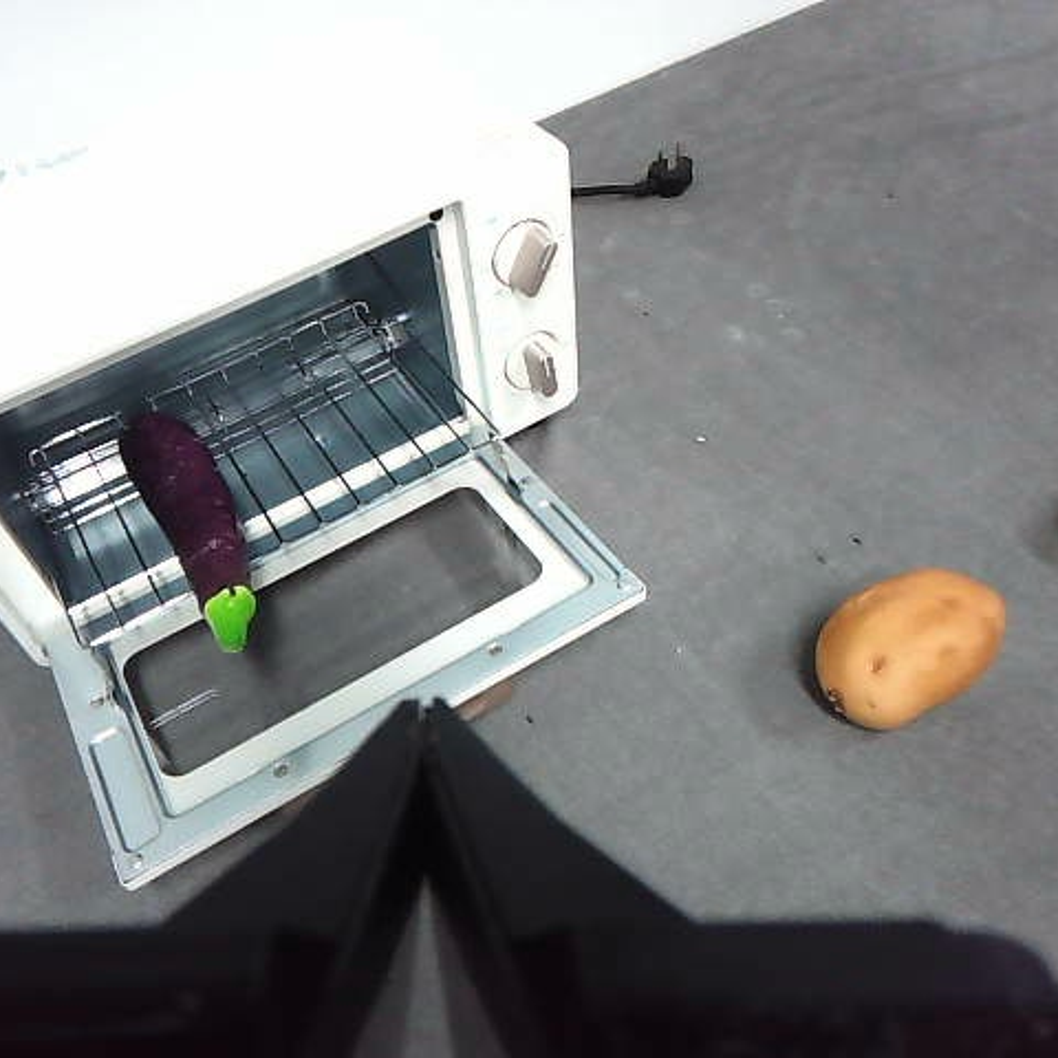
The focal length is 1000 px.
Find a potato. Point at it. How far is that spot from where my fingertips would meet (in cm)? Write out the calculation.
Where the fingertips would meet: pixel (430, 771), depth ≈ 12.3 cm
Potato: pixel (911, 649), depth ≈ 46.0 cm
Forward = object depth - fingertip depth = 46.0 - 12.3 = 33.7 cm
Right of the fingertips ≈ 22.2 cm
Down from the fingertips ≈ 2.4 cm
Total distance = sqrt(forward^2 + right^2 + down^2) = sqrt(33.7^2 + 22.2^2 + 2.4^2) = 40.4 cm
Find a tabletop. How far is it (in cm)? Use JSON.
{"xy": [803, 375], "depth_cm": 65.7}
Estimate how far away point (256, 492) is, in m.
0.61
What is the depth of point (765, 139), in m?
0.84
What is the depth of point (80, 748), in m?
0.51
